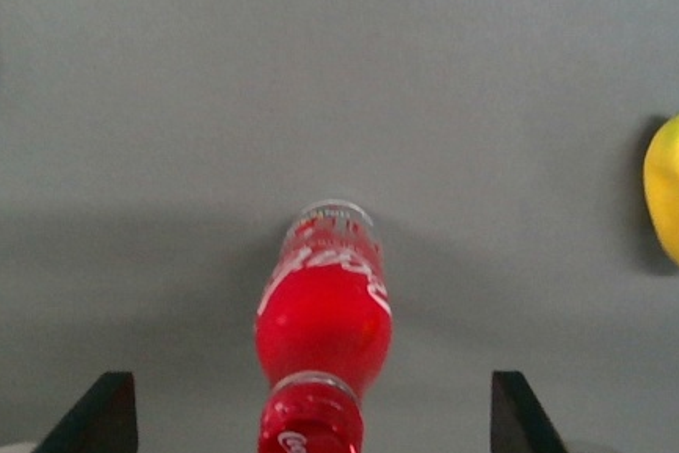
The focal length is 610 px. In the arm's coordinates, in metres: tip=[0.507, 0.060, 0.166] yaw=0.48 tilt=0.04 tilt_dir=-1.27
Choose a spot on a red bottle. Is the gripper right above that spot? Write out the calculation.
Red bottle: pixel (322, 331)
Spot straight below the gripper: (306, 383)
Offset right in the picture ~ 0.003 m
Offset up in the picture ~ 0.001 m
Picture right, in the arm's axes = (cos(yaw), sin(yaw)) = (cos(0.48), sin(0.48)) = (0.887, 0.462)
Picture up, in the arm's axes = (-sin(yaw), cos(yaw)) = (-0.462, 0.887)
Move = offset right * picture right + offset up * picture up = 0.003 * (0.887, 0.462) + 0.001 * (-0.462, 0.887) = (0.002, 0.002) m
Goal = tip + move = (0.507, 0.060) + (0.002, 0.002) = (0.509, 0.062) m
Distance to move = sqrt(0.002**2 + 0.002**2) = 0.003 m
Lined up (within 0.02 m)? 0.003 < 0.02, so yes
